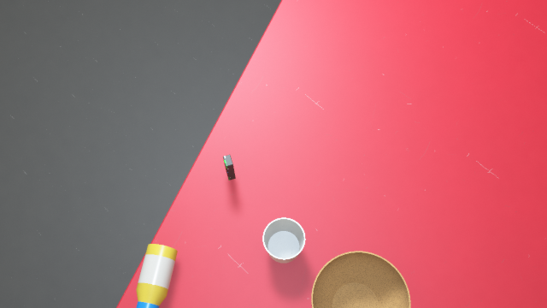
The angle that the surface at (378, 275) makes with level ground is 54 deg.
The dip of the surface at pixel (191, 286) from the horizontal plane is 0 deg.
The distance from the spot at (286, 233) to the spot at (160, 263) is 18.5 centimetres.
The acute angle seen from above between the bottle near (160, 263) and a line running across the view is 80 deg.
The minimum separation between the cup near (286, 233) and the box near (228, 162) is 9.8 centimetres.
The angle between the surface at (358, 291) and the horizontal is 0 deg.
